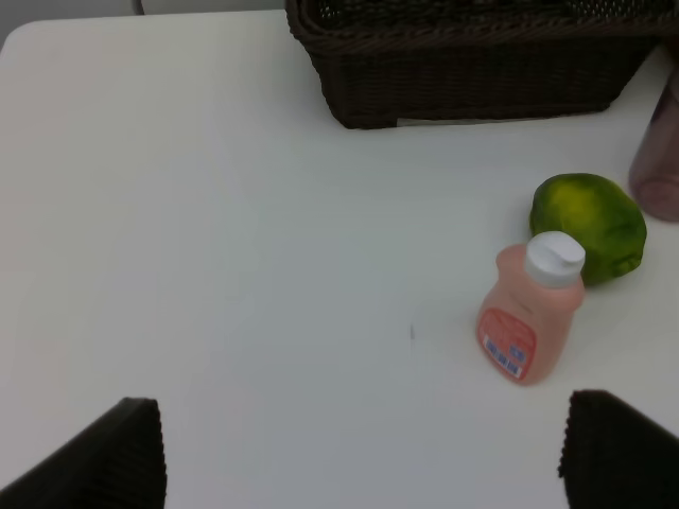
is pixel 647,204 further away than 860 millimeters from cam Nope
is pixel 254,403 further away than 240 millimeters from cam Yep
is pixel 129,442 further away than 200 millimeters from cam Nope
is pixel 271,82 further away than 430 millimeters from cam Yep
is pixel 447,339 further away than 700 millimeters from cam Nope
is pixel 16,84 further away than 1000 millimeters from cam Nope
